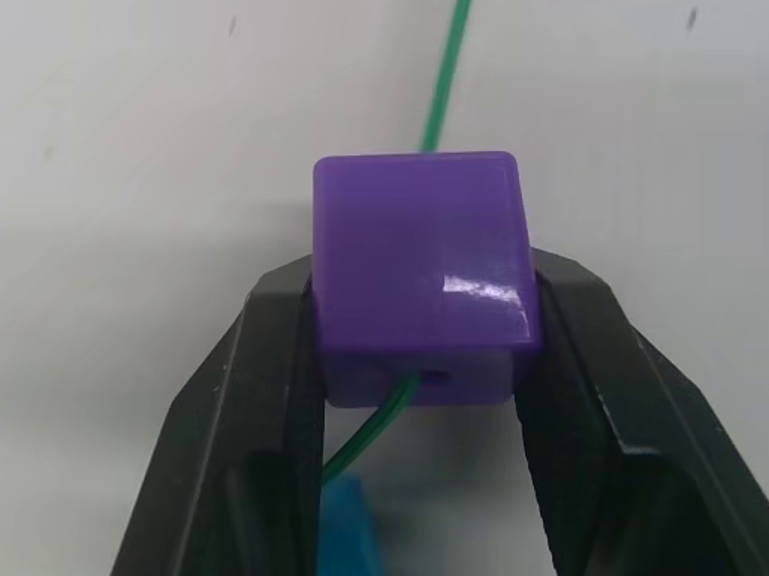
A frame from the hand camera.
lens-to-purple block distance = 3.0 inches
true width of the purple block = 1.1 inches
